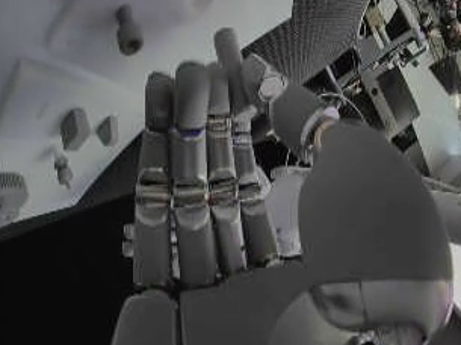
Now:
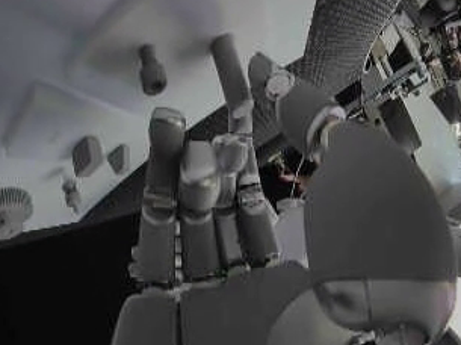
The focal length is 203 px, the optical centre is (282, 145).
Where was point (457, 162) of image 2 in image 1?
[456, 134]
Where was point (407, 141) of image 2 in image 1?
[405, 112]
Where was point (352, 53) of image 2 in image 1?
[344, 19]
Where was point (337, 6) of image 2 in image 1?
out of view
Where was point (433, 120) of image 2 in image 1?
[431, 91]
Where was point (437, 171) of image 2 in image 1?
[436, 142]
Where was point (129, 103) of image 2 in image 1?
[112, 71]
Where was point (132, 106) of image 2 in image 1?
[116, 74]
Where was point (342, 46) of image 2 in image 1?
[333, 7]
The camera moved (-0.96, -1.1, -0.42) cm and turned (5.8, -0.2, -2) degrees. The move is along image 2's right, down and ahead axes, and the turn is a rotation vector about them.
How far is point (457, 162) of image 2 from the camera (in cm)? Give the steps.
Same point in image 1: (456, 134)
Lens distortion: too large to triangulate
Estimated depth ~ 272.2 cm
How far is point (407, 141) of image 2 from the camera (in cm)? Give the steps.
Same point in image 1: (405, 112)
Lens distortion: too large to triangulate
Estimated depth ~ 116.1 cm
